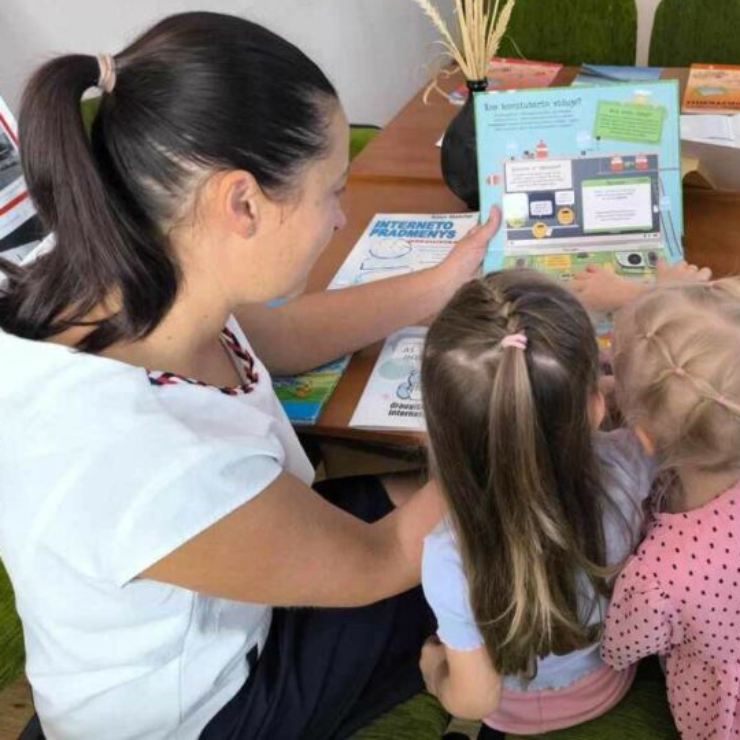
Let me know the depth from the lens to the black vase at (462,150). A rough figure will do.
approx. 153 centimetres
